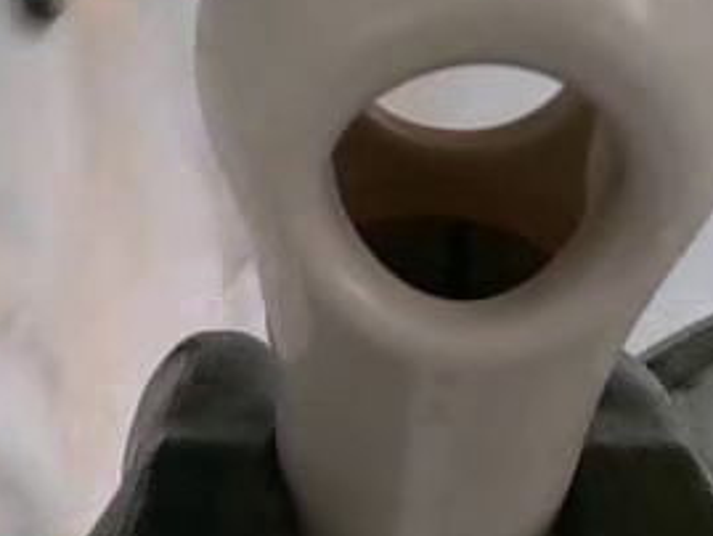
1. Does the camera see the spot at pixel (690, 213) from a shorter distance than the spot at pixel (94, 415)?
Yes
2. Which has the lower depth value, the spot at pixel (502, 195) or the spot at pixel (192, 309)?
The spot at pixel (502, 195)
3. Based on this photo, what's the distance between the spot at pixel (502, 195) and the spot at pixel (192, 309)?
Roughly 23.0 inches
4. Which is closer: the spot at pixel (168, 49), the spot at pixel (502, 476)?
The spot at pixel (502, 476)
